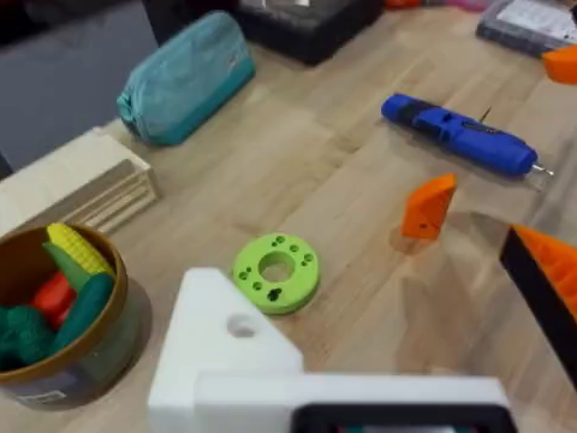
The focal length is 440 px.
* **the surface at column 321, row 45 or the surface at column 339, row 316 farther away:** the surface at column 321, row 45
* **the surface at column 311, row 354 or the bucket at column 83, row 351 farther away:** the surface at column 311, row 354
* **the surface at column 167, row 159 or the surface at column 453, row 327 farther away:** the surface at column 167, row 159
